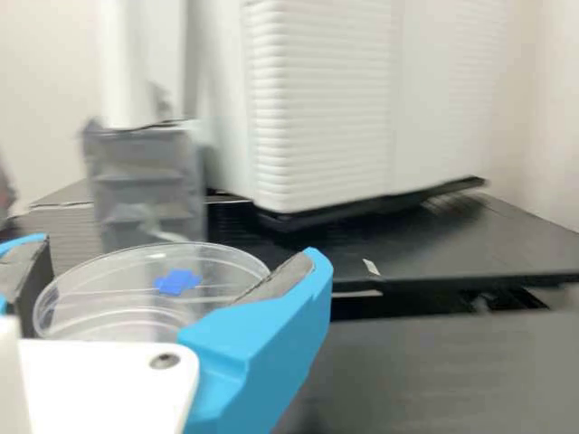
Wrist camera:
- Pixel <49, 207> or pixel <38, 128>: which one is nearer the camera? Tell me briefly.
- Pixel <49, 207> and pixel <38, 128> differ in depth, and the closer of them is pixel <49, 207>.
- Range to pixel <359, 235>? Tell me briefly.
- The camera sees pixel <359, 235> at a depth of 38.4 cm.
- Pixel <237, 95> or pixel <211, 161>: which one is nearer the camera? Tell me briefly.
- For pixel <237, 95> versus pixel <211, 161>, closer to the camera is pixel <237, 95>.
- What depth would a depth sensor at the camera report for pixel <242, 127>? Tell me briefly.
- From the viewpoint of this photo, pixel <242, 127> is 35.0 cm away.
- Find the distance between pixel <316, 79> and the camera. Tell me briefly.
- Pixel <316, 79> lies at roughly 31.5 cm from the camera.
